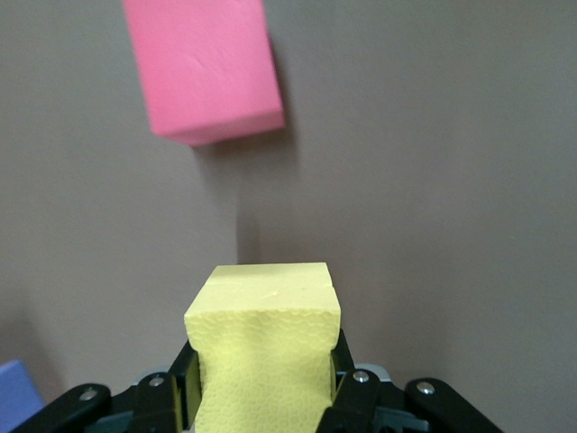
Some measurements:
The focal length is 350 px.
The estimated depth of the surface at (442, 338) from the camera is 231 mm.
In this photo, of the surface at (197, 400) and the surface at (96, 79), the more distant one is the surface at (96, 79).
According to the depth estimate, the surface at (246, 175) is 216 mm from the camera.
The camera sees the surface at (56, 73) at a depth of 207 mm.
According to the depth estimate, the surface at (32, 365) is 230 mm from the camera.
